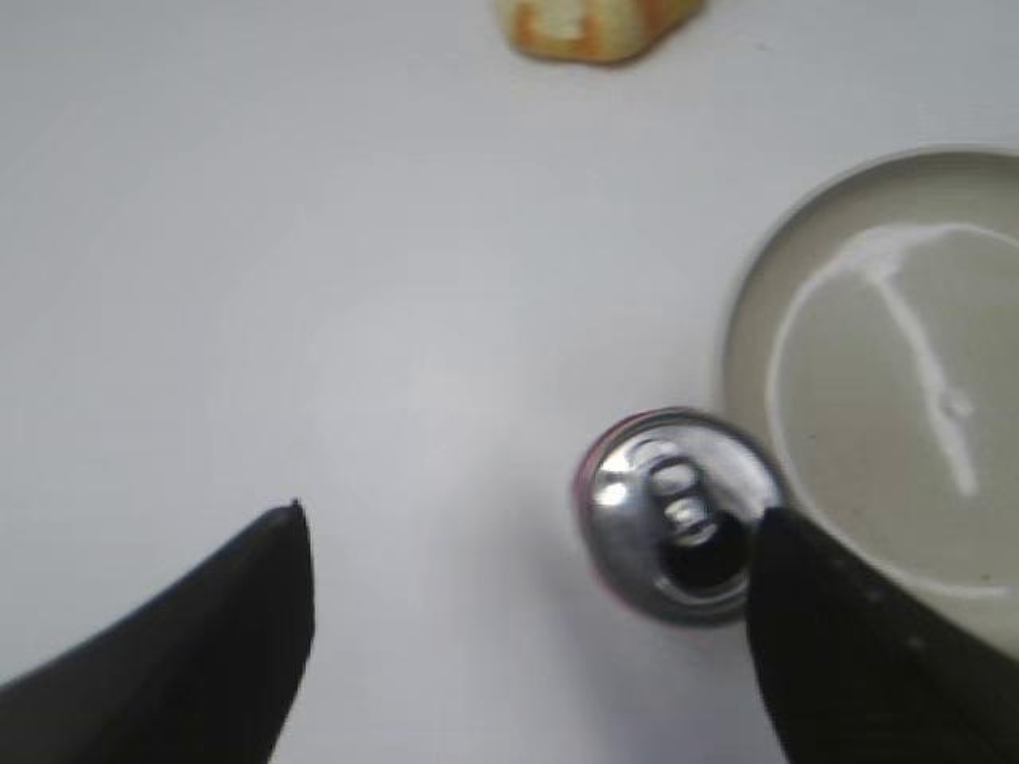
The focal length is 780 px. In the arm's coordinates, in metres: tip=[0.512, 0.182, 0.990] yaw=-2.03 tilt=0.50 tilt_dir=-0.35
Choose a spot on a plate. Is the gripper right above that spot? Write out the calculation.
Plate: at (892, 398)
Going straight down, the gripper lands at: (546, 492)
Error right in the image ≈ 0.141 m
Error up in the image ≈ 0.041 m
Image right, in the arm's axes = (cos(yaw), sin(yaw)) = (cos(-2.03), sin(-2.03)) = (-0.443, -0.896)
Image up, in the arm's axes = (-sin(yaw), cos(yaw)) = (0.896, -0.443)
Move = error right × image right + error up × image up = 0.141 × (-0.443, -0.896) + 0.041 × (0.896, -0.443) = (-0.026, -0.144) m
New position = tip + move = (0.512, 0.182) + (-0.026, -0.144) = (0.486, 0.038) m
Distance to move = √((-0.026)² + (-0.144)²) = 0.146 m
Lined up (within 0.02 m)? 0.146 ≥ 0.02, so no
